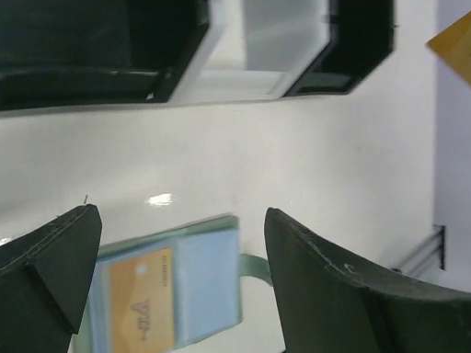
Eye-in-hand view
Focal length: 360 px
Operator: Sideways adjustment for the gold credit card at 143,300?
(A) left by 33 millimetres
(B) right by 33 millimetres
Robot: A
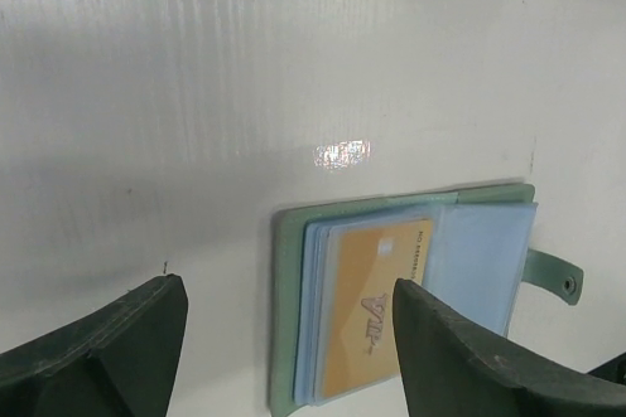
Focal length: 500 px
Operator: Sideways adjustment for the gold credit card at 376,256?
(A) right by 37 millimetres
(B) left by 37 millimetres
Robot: A
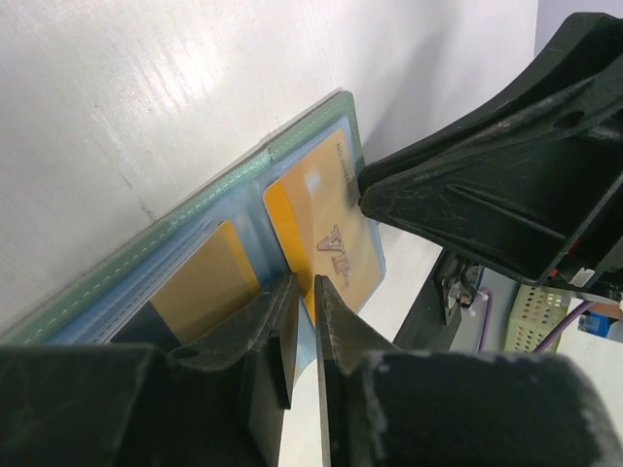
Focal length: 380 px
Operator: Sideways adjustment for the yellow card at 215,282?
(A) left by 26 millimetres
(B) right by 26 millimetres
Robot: A
